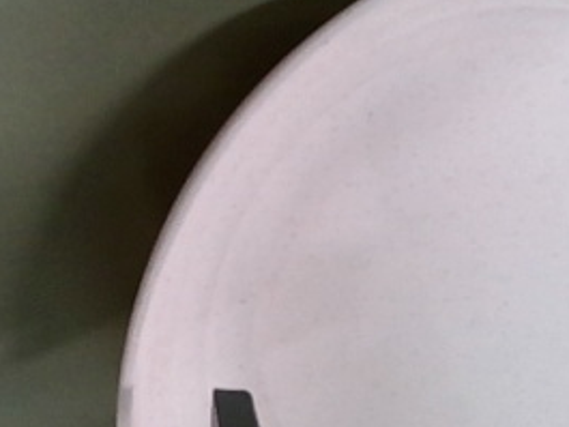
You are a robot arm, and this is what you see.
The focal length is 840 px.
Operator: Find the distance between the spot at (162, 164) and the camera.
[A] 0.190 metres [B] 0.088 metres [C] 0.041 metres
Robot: A
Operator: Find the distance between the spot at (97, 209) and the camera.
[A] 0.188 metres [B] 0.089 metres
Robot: A
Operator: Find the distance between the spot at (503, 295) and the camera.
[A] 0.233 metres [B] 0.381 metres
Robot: A
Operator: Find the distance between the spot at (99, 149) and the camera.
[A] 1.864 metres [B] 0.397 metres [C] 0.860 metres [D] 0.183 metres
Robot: D
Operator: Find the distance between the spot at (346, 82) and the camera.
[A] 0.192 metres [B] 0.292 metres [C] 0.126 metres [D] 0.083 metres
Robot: A
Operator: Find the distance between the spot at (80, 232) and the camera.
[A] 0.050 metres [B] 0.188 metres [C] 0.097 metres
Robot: B
